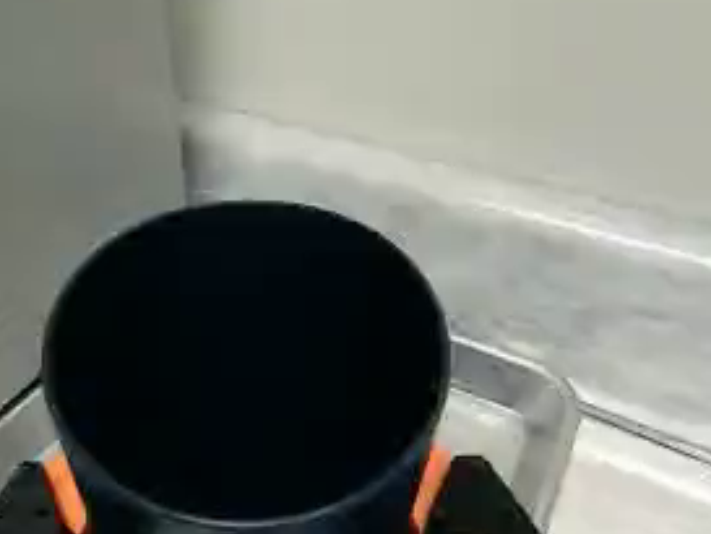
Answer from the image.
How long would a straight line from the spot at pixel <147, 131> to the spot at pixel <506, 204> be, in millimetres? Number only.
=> 190
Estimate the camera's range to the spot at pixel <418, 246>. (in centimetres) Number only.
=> 36.3
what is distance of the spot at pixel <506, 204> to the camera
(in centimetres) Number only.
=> 34.2
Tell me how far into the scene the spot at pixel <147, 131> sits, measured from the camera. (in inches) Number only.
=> 12.6
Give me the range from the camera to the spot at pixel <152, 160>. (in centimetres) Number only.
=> 33.1
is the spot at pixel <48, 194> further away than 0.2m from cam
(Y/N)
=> Y
